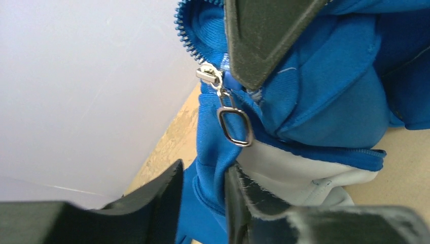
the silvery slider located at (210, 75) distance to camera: 9 centimetres
